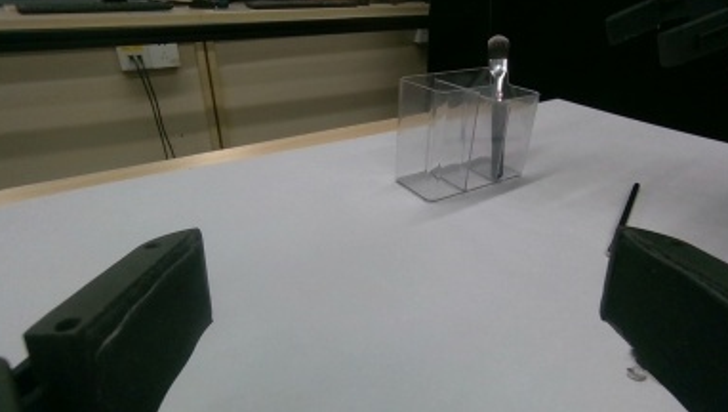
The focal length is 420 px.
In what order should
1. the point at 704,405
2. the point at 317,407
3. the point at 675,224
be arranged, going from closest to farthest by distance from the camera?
the point at 704,405
the point at 317,407
the point at 675,224

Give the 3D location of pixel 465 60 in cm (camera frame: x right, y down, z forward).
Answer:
(33.8, -48.3, 138.2)

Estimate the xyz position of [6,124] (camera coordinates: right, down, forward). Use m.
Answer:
(-1.002, -0.227, 1.158)

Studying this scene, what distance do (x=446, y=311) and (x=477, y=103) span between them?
0.18 meters

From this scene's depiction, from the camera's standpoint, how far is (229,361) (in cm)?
21.7

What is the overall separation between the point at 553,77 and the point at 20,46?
1234 millimetres

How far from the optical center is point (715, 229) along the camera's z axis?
34.2 cm

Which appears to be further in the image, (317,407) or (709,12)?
(709,12)

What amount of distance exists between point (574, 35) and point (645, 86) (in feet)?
0.73

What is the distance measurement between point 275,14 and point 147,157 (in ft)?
2.18

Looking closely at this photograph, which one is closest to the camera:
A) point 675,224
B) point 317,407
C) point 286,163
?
point 317,407

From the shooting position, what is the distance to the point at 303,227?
13.16 inches

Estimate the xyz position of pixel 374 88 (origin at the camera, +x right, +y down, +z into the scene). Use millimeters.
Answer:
(45, -506, 1802)

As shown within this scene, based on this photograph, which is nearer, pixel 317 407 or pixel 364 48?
pixel 317 407

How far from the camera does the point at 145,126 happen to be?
53.90 inches

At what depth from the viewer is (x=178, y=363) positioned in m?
0.07

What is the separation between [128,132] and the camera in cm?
134.4

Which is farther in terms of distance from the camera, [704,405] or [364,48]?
[364,48]

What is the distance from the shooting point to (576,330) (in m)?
0.24

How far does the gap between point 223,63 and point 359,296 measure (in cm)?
137.9

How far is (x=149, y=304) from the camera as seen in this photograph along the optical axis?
0.07m

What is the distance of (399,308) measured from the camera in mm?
255

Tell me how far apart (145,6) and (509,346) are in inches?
62.84
